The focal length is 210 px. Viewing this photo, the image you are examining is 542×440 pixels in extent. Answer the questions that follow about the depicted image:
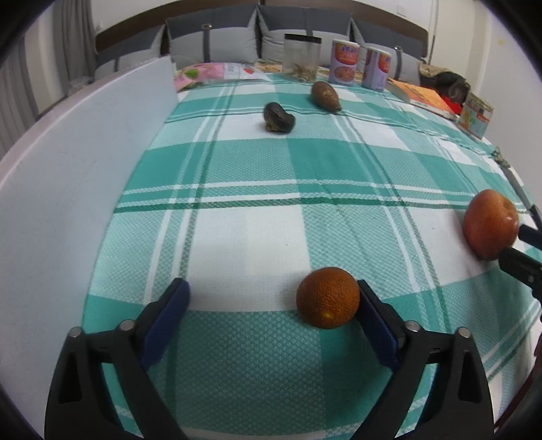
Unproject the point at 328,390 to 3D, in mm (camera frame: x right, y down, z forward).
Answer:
(30, 85, 79)

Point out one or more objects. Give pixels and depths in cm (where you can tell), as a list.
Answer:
- small carton (477, 115)
- orange book (423, 96): 39.1 cm
- dark wrinkled fruit (278, 117): 20.1 cm
- clear jar (301, 57)
- small orange (328, 297): 8.8 cm
- white board (68, 189)

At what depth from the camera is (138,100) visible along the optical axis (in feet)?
0.570

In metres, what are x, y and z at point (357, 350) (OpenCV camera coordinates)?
(0.048, 0.069, 0.091)

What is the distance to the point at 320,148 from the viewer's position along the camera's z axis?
0.203m

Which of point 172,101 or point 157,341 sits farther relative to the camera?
point 172,101

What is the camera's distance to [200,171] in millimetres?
181

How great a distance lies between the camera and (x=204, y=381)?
3.22 inches

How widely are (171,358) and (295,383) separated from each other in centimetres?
6.7

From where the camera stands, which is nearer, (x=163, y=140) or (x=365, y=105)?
(x=163, y=140)

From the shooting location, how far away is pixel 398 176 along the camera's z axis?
18.2 cm

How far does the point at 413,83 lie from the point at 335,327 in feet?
5.298

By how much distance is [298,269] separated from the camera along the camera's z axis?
123mm

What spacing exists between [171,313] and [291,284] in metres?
0.068

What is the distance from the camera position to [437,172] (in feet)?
0.640

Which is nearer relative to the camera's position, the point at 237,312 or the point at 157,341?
the point at 157,341

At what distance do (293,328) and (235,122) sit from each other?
0.240 m

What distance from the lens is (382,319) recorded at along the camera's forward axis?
0.243 ft
